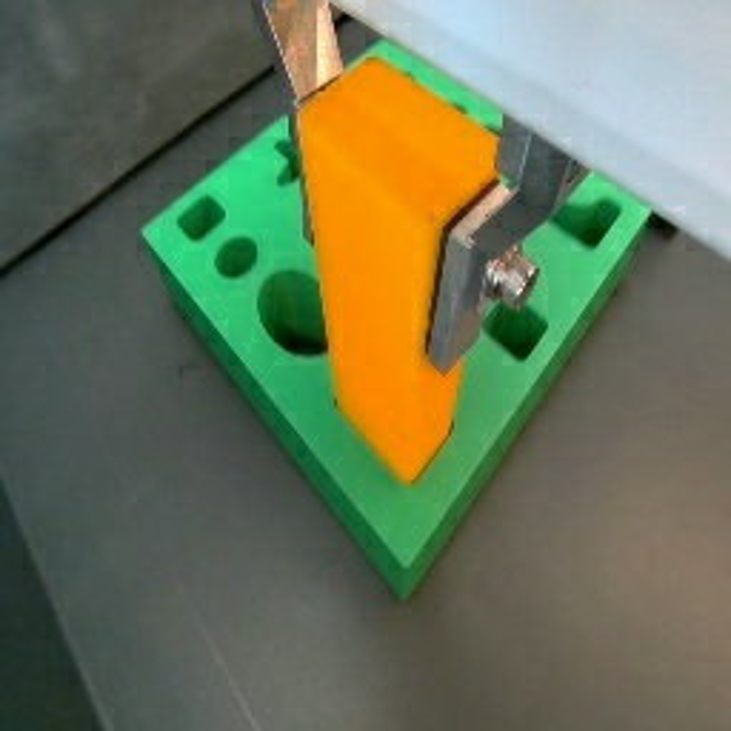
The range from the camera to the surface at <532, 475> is 10.0 in.
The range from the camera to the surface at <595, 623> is 8.6 in.
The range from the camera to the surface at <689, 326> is 11.4 in.
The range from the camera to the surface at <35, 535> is 10.2 in.
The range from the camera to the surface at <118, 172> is 15.2 in.
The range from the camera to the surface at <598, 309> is 11.1 in.
